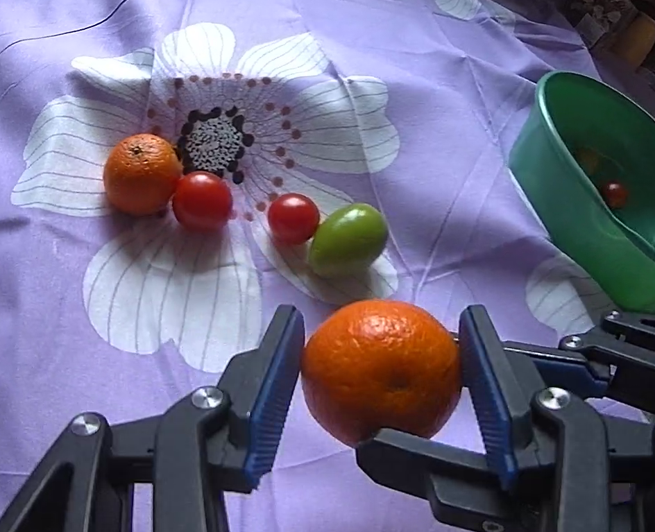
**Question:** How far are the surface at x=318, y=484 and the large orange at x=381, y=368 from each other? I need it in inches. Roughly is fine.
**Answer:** 3 inches

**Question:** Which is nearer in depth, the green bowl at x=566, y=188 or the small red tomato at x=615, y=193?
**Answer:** the green bowl

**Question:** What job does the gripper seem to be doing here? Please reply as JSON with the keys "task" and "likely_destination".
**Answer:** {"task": "picking up fruit from the cloth", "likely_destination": "green container"}

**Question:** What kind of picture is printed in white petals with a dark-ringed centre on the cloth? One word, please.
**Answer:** Flower

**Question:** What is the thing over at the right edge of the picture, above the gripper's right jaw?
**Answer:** A green plastic container

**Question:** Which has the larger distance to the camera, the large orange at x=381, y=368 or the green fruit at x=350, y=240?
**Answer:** the green fruit

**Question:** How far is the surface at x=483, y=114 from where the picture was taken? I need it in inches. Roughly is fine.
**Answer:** 13 inches

